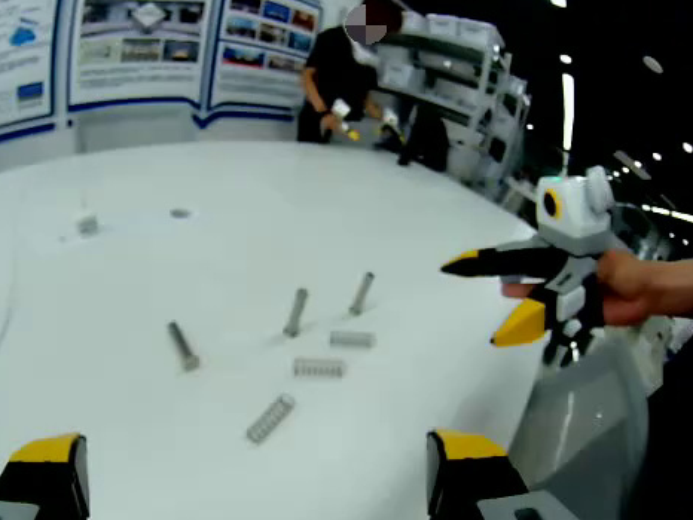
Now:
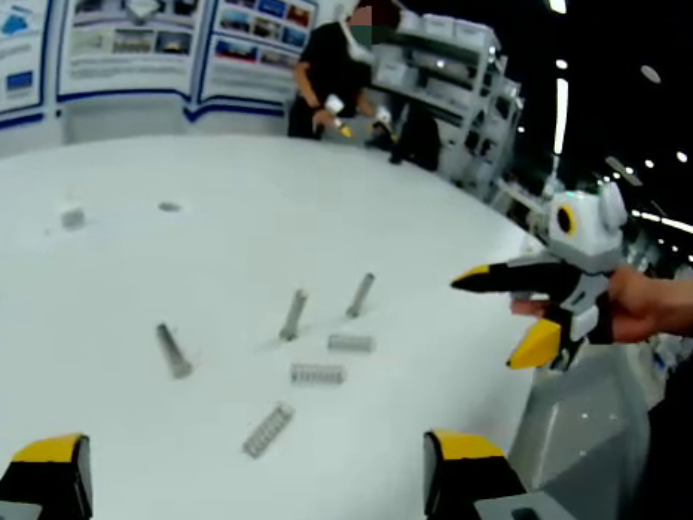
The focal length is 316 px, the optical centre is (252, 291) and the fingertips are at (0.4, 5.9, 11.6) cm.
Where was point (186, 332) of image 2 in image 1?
[193, 329]
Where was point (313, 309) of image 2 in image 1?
[314, 307]
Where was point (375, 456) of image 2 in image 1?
[374, 448]
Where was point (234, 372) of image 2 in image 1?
[238, 366]
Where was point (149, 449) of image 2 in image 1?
[156, 439]
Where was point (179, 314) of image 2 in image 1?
[187, 313]
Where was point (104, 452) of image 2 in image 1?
[107, 448]
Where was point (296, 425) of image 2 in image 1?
[298, 416]
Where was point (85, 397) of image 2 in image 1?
[96, 394]
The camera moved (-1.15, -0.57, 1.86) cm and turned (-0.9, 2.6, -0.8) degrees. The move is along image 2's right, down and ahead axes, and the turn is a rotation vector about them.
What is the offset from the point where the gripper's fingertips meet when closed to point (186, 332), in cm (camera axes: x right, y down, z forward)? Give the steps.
Match in image 1: (193, 329)
Lens distortion: small
Without the rotation = (193, 329) rotated by (0.9, -2.6, 0.8) degrees = (178, 323)
Shift in y = 323 − 332 = -9 px, too small to triangulate
Depth ≈ 30.6 cm
Right of the camera ≈ -6.6 cm
Down from the camera ≈ 4.1 cm
From the fingertips = (right, down, depth) − fingertips = (-6.6, 4.1, 30.6) − (0.4, 5.9, 11.6) = (-7.0, -1.8, 19.0) cm
If I closed now, would that point be between the fingertips? no
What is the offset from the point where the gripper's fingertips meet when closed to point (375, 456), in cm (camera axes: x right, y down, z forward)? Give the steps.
Match in image 1: (374, 448)
Lens distortion: too large to triangulate
Depth ≈ 22.8 cm
Right of the camera ≈ 10.5 cm
Down from the camera ≈ 14.1 cm
From the fingertips = (right, down, depth) − fingertips = (10.5, 14.1, 22.8) − (0.4, 5.9, 11.6) = (10.1, 8.2, 11.2) cm
If I closed now, would that point be between the fingertips? no
